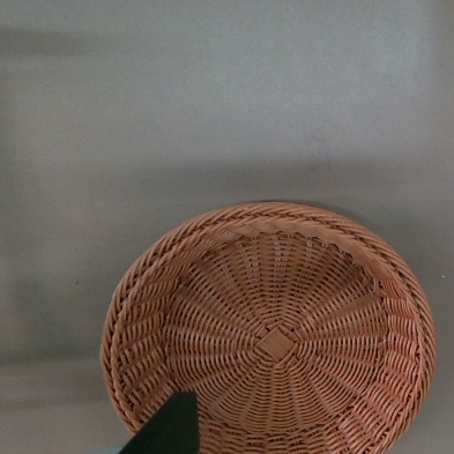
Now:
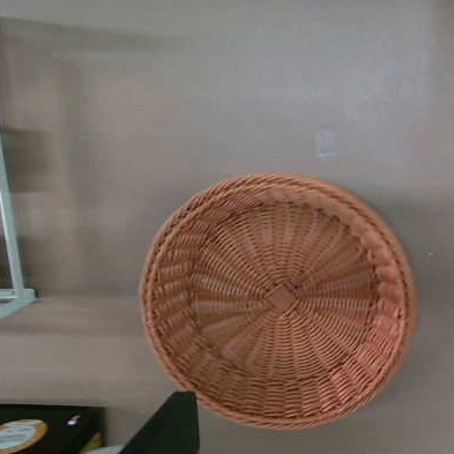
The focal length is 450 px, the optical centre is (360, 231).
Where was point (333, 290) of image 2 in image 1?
[336, 329]
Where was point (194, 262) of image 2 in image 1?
[166, 312]
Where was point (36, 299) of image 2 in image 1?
out of view
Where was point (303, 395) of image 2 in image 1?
[309, 449]
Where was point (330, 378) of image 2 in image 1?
[339, 426]
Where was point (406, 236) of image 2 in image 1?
[414, 258]
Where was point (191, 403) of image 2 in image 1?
on the gripper
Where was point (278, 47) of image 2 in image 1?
[250, 44]
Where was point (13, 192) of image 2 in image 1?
out of view
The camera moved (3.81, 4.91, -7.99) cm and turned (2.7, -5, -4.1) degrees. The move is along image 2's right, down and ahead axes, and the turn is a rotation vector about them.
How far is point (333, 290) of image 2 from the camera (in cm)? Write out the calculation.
In image 1: (336, 329)
Lens distortion: small
With the camera's turn undone = (336, 329) rotated by (-2.7, 5, 4.1) degrees = (367, 351)
Shift in y = 351 - 290 = 61 px
Pixels from centre = 351 - 231 = 120 px
Depth = (focal length · move down - pixels from centre · move ahead) / shift = (450 · 4.91 - 120 · (-7.99)) / 61 = (2209.5 - (-958.8)) / 61 = 3168.3 / 61 = 51.9 cm
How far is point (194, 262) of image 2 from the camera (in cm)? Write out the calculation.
In image 1: (166, 312)
Lens distortion: small
With the camera's turn undone = (166, 312) rotated by (-2.7, 5, 4.1) degrees = (204, 319)
Shift in y = 319 - 262 = 57 px
Pixels from centre = 319 - 231 = 88 px
Depth = (focal length · move down - pixels from centre · move ahead) / shift = (450 · 4.91 - 88 · (-7.99)) / 57 = (2209.5 - (-703.12)) / 57 = 2912.62 / 57 = 51.1 cm
